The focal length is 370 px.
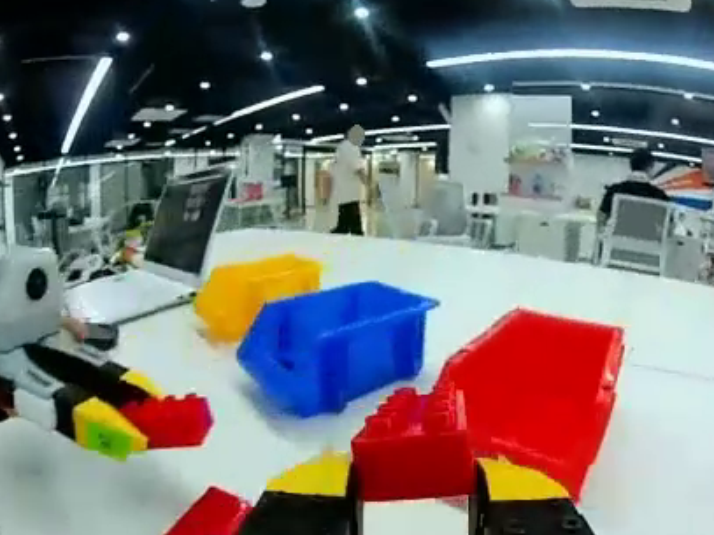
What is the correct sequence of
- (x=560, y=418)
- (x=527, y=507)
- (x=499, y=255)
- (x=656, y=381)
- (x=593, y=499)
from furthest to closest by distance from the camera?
(x=499, y=255) > (x=656, y=381) > (x=560, y=418) > (x=593, y=499) > (x=527, y=507)

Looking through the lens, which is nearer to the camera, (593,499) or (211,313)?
(593,499)

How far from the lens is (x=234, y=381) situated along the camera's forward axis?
360 mm

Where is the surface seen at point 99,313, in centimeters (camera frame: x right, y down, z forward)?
(-46.0, 7.1, 53.5)

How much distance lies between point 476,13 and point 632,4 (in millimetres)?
1439

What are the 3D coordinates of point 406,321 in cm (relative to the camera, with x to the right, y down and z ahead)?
(4.5, 5.0, 33.6)

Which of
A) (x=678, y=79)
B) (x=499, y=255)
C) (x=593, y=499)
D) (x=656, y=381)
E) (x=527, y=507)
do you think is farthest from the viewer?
(x=678, y=79)

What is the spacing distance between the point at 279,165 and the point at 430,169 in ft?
7.262

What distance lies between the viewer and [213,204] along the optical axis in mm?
666

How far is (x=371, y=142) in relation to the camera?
522.8cm

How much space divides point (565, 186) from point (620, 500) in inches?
153.42

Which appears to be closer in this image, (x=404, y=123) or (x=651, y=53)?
(x=651, y=53)

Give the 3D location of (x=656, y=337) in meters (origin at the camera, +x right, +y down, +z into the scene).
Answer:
(0.423, 0.098, 0.394)

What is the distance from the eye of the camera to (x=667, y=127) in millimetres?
3785

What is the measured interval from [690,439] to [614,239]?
2421 mm

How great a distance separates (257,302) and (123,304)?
1.059 ft

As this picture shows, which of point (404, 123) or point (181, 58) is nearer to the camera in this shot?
point (181, 58)

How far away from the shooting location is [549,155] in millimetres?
3436

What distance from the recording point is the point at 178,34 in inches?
114.25

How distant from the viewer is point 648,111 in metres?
3.892

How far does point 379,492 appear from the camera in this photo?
0.302 feet

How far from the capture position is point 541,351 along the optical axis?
29.7 cm

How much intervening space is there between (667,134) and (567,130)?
2.431m
